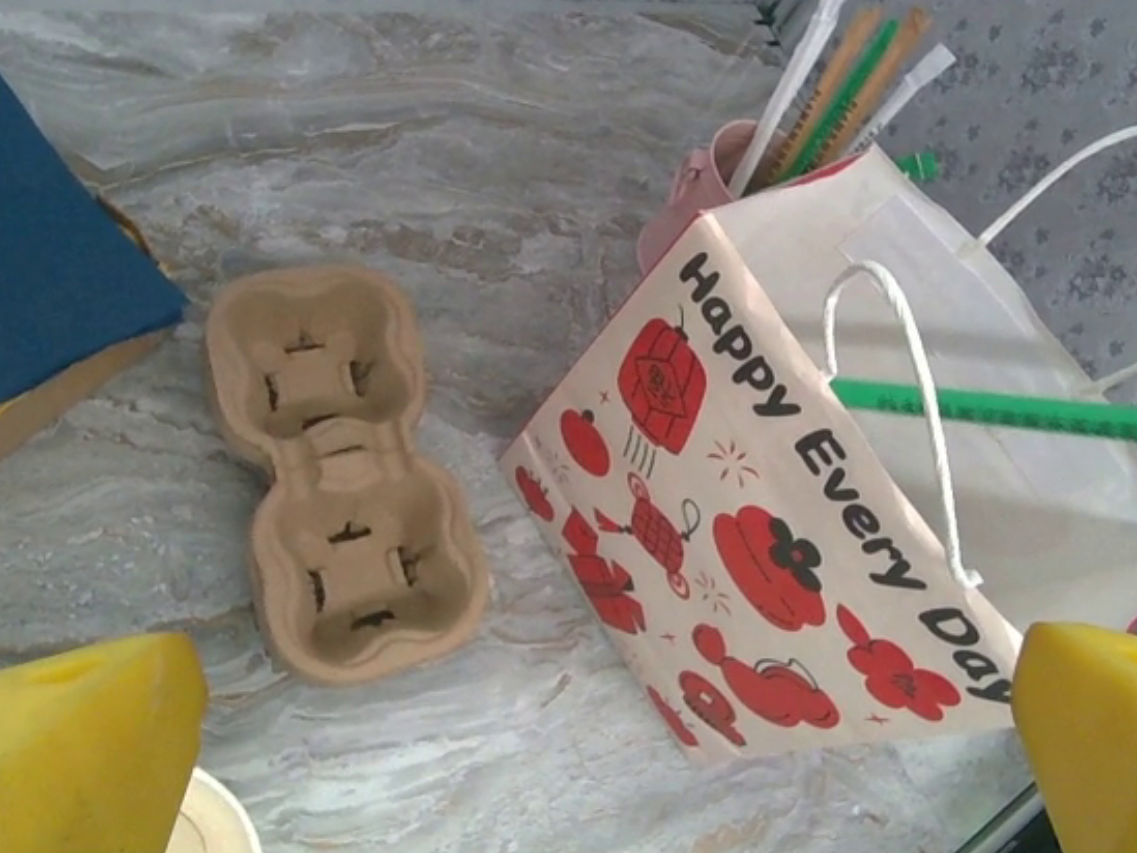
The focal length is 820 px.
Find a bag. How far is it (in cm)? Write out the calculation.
Pixel: (736, 522)
Opposite edges: (858, 155), (914, 736)
Apparent size = sqrt((914 - 858)**2 + (736 - 155)**2) = 584 px
Real size ~ 23.3 cm
Distance from the camera = focal length * real size / apparent size = 820 * 23.3 / 584 = 32.7 cm
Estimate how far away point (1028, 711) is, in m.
0.091
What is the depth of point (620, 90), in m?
0.699
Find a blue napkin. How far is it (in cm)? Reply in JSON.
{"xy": [32, 280], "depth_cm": 37.5}
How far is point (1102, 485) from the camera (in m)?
0.338
